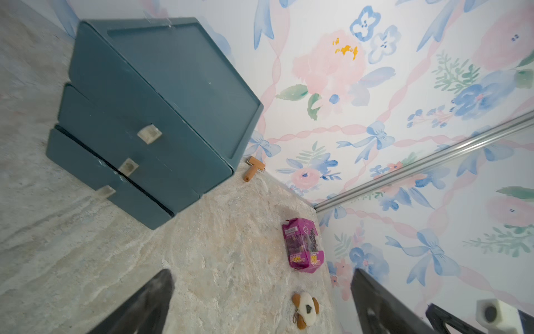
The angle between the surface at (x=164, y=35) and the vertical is 88 degrees.
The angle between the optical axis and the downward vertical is 61 degrees.
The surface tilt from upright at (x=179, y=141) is 3 degrees.
